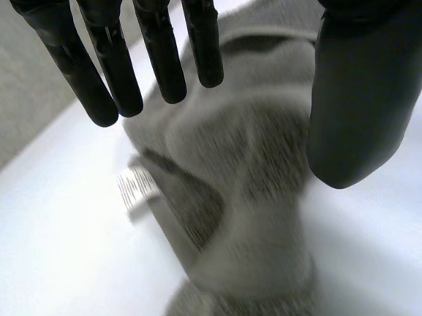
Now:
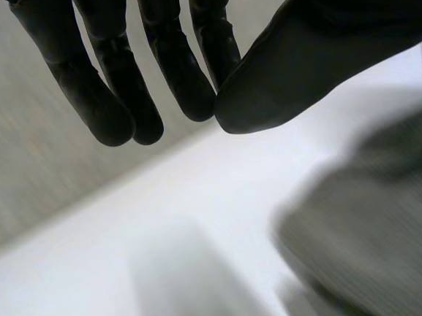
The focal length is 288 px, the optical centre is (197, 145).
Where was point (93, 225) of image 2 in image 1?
[10, 185]
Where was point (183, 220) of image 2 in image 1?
[80, 152]
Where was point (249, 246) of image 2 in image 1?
[124, 151]
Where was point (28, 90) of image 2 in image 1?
out of view
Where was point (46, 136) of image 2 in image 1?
out of view
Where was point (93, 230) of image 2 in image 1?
[10, 187]
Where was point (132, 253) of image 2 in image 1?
[42, 189]
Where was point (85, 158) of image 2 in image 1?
out of view
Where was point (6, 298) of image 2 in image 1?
out of view
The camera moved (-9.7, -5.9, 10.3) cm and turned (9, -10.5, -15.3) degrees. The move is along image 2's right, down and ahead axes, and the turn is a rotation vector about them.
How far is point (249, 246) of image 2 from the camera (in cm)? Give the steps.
Same point in image 1: (124, 151)
Lens distortion: small
Corrected for the turn = (124, 151) rotated by (-9, 10.5, 15.3) degrees = (172, 183)
Parallax in x = 172 - 249 = -77 px
Pixels from centre = 172 - 197 = -25 px
Depth = (focal length * move right - pixels from centre * move ahead) / parallax = (288 * (-9.7) - (-25) * 10.3) / (-77) = (-2793.6 - (-257.5)) / (-77) = -2536.1 / (-77) = 32.9 cm
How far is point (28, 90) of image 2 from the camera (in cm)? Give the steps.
Same point in image 1: out of view, so can't triangulate
Estimated depth ≈ 54.0 cm
